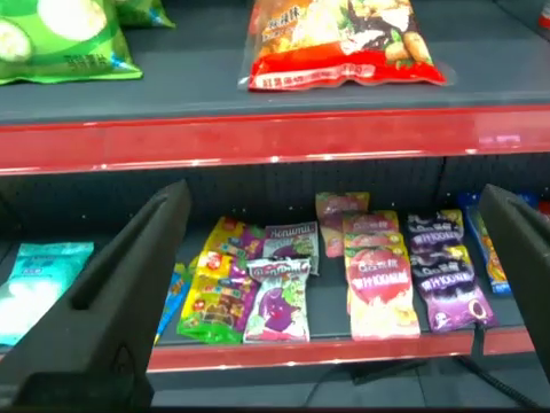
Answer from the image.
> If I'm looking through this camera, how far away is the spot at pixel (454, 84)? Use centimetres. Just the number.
33.6
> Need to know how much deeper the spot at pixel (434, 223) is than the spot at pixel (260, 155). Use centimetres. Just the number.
40.9
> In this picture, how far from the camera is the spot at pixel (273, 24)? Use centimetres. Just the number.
34.7
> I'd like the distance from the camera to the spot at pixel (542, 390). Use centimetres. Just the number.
87.2
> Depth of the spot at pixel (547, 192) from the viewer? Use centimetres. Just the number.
77.1
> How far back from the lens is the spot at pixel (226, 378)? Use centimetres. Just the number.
92.8
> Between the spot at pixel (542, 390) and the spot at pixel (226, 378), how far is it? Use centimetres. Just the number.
78.1
